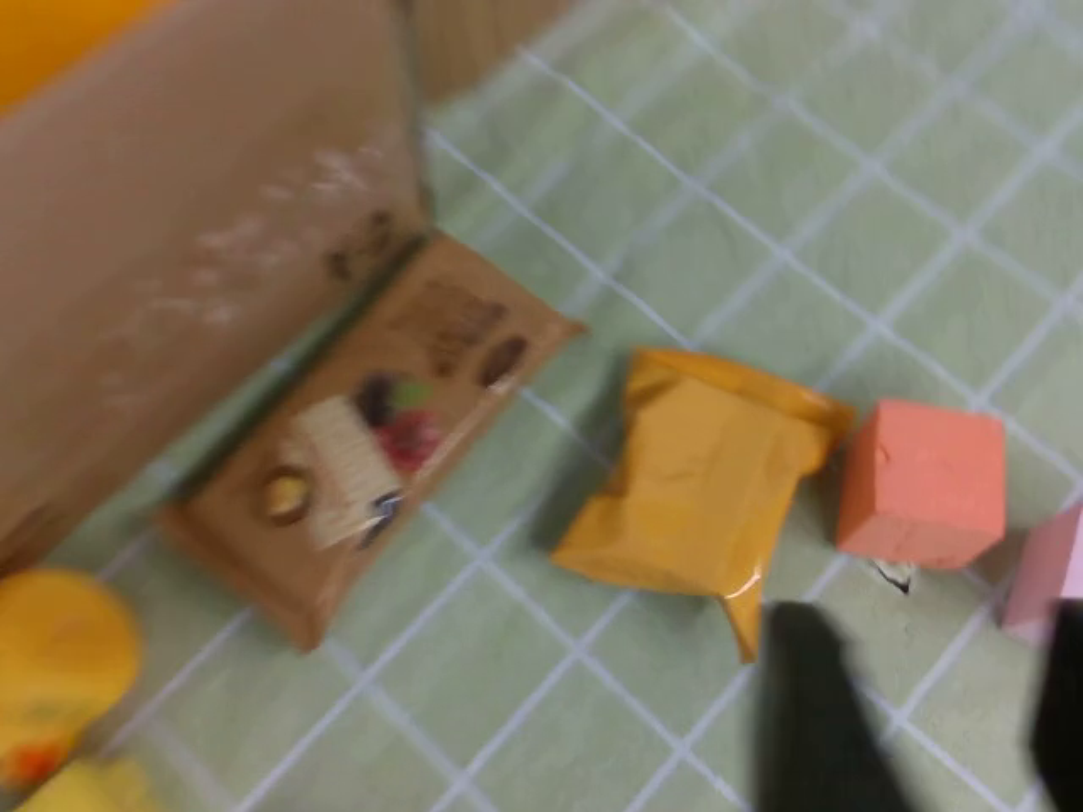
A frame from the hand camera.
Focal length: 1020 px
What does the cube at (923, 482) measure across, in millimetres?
Approximately 46 millimetres.
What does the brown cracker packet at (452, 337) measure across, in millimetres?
Approximately 55 millimetres.
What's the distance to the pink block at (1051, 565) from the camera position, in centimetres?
I'd estimate 30.0 centimetres.
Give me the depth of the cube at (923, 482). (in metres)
Estimated at 0.297 metres.
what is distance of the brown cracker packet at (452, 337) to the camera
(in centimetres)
Approximately 33.6 centimetres.
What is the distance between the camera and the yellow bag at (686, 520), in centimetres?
30.2 centimetres from the camera.
